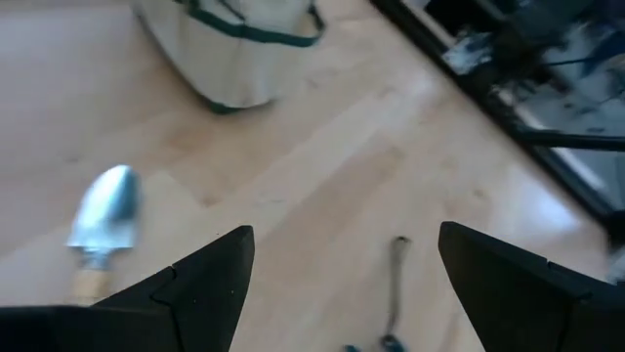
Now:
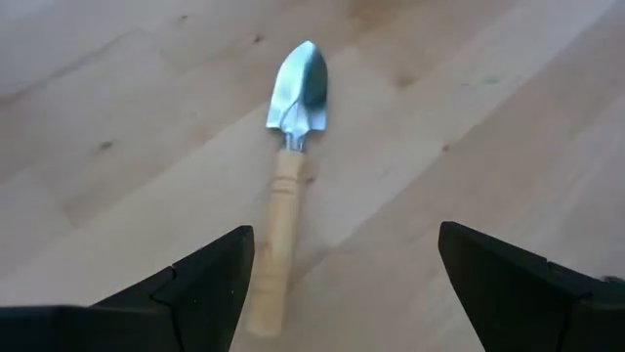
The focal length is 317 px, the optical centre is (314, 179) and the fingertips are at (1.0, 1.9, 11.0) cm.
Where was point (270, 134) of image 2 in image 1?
[71, 252]
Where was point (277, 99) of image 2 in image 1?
[81, 219]
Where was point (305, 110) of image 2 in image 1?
[111, 229]
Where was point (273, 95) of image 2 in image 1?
[79, 215]
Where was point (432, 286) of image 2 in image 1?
out of view
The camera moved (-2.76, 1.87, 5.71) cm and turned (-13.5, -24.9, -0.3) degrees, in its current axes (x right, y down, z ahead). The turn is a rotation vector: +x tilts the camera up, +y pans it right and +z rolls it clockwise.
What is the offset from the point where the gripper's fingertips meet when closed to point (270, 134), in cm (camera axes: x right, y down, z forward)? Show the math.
Same point in image 1: (71, 252)
Lens distortion: small
With the camera's turn undone = (71, 252) rotated by (13.5, 24.9, 0.3) degrees = (246, 168)
Shift in y = 168 - 134 = 34 px
Pixels from centre = 168 - 179 = -11 px
Depth = (focal length * move down - pixels from centre * move ahead) / shift = (317 * 1.87 - (-11) * 5.71) / 34 = (592.79 - (-62.81)) / 34 = 655.6 / 34 = 19.3 cm
Right of the camera = (x - centre x) * depth / focal length = (270 - 314) * 19.3 / 317 = -2.7 cm
Down from the camera = (y - centre y) * depth / focal length = (134 - 179) * 19.3 / 317 = -2.7 cm
Offset = (right, down, depth) - fingertips = (-2.7, -2.7, 19.3) - (1.0, 1.9, 11.0) = (-3.7, -4.6, 8.3) cm
Between the fingers? no
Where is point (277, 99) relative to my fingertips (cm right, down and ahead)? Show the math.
Same point in image 1: (81, 219)
Lens distortion: small
With the camera's turn undone = (81, 219) rotated by (13.5, 24.9, 0.3) degrees = (250, 142)
Shift in y = 142 - 99 = 43 px
Pixels from centre = 142 - 179 = -37 px
Depth = (focal length * move down - pixels from centre * move ahead) / shift = (317 * 1.87 - (-37) * 5.71) / 43 = (592.79 - (-211.27)) / 43 = 804.06 / 43 = 18.7 cm
Right of the camera = (x - centre x) * depth / focal length = (277 - 314) * 18.7 / 317 = -2.2 cm
Down from the camera = (y - centre y) * depth / focal length = (99 - 179) * 18.7 / 317 = -4.7 cm
Offset = (right, down, depth) - fingertips = (-2.2, -4.7, 18.7) - (1.0, 1.9, 11.0) = (-3.2, -6.6, 7.7) cm
Between the fingers? no
